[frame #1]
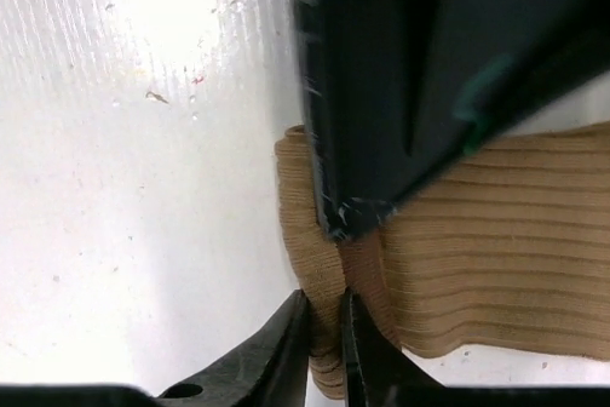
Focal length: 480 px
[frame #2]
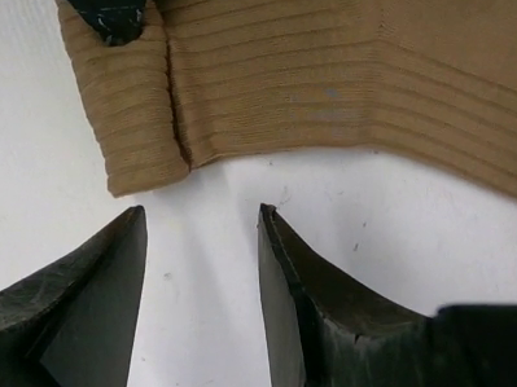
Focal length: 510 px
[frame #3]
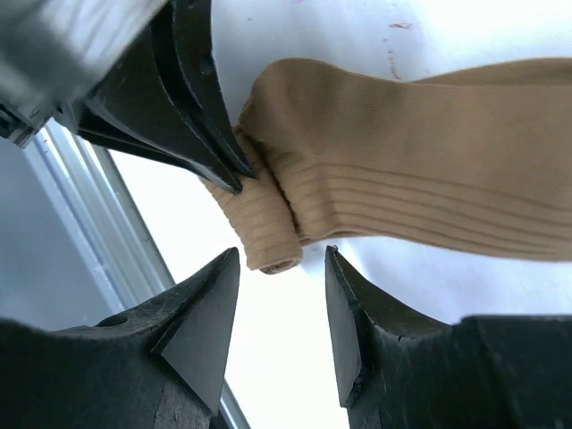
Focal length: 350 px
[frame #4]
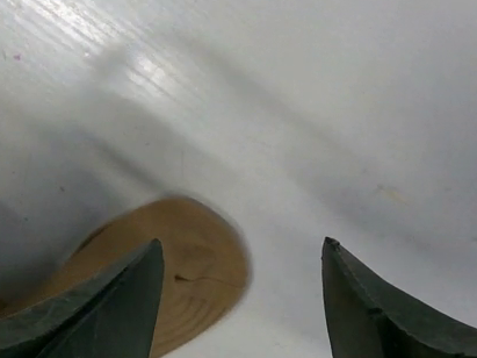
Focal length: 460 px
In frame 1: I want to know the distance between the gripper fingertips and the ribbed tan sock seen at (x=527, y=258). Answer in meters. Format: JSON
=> {"result_m": 0.071}
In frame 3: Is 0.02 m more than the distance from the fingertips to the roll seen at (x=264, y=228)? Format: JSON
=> {"result": false}
